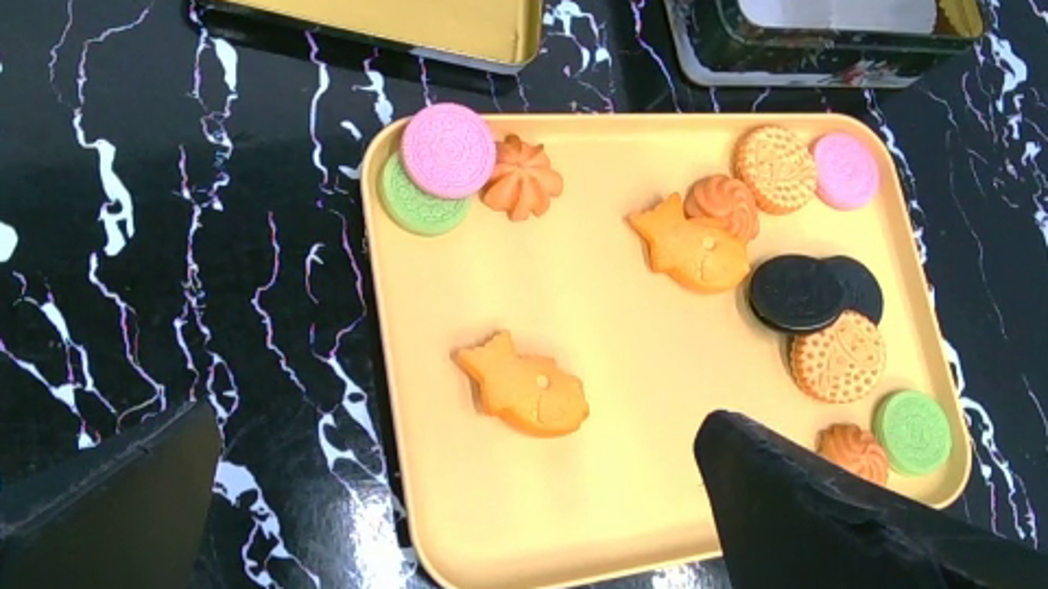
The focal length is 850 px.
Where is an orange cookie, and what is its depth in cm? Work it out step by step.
Location: (839, 361)
Opposite edges: (798, 383), (881, 340)
Apparent span = √((881 − 798)² + (383 − 340)²) = 93 px
Physical span ≈ 4.9 cm
Depth = focal length × physical span ÷ apparent span = 850 × 4.9 ÷ 93 = 44.8 cm
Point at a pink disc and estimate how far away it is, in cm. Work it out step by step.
Location: (450, 147)
Opposite edges: (448, 103), (448, 197)
Apparent span = 197 − 103 = 94 px
Physical span ≈ 4.4 cm
Depth = focal length × physical span ÷ apparent span = 850 × 4.4 ÷ 94 = 39.8 cm
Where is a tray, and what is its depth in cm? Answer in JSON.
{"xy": [518, 513], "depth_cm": 37.6}
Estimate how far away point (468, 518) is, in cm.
36.9
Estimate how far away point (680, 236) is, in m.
0.419
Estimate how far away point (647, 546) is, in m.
0.391
